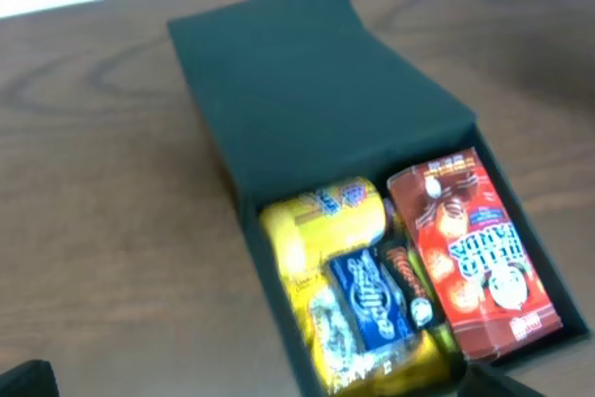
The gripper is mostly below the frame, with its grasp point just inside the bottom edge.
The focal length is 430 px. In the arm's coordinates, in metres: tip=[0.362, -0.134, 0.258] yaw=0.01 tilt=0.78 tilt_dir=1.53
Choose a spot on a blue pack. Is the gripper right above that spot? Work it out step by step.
Blue pack: at (373, 304)
Going straight down, the gripper lands at: (235, 378)
Error right in the picture ≈ 0.101 m
Error up in the picture ≈ 0.053 m
Picture right, in the arm's axes = (cos(yaw), sin(yaw)) = (cos(0.01), sin(0.01)) = (1.000, 0.010)
Picture up, in the arm's axes = (-sin(yaw), cos(yaw)) = (-0.010, 1.000)
Move = error right * picture right + error up * picture up = 0.101 * (1.000, 0.010) + 0.053 * (-0.010, 1.000) = (0.100, 0.054) m
New position = tip + move = (0.362, -0.134) + (0.100, 0.054) = (0.462, -0.080) m
Distance to move = sqrt(0.100^2 + 0.054^2) = 0.114 m
Lined up (within 0.02 m)? 0.114 >= 0.02, so no
